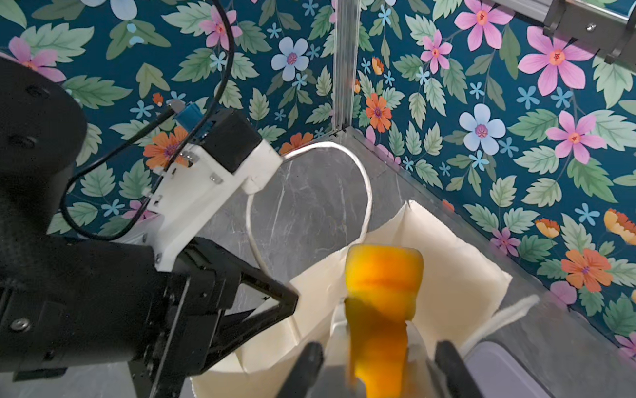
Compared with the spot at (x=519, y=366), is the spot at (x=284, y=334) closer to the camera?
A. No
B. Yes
B
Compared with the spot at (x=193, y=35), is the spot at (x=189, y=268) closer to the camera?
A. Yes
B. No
A
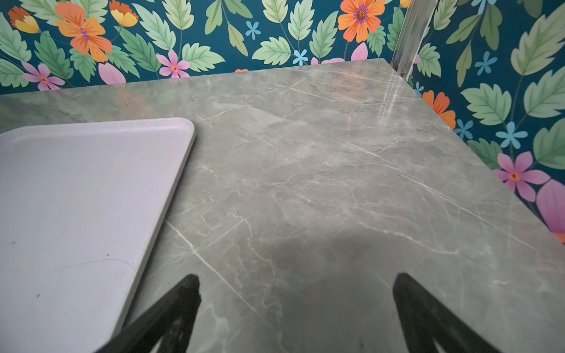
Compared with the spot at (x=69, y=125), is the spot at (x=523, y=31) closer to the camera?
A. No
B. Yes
B
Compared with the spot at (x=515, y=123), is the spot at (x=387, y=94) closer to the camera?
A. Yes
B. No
B
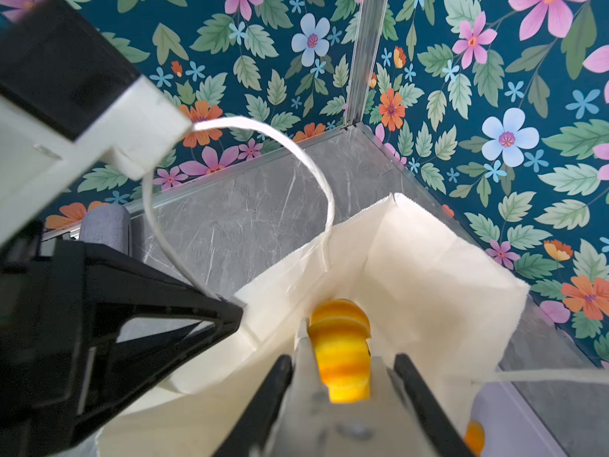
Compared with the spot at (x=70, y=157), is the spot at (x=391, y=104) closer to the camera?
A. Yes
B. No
B
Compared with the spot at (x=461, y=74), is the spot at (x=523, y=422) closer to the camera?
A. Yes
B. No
A
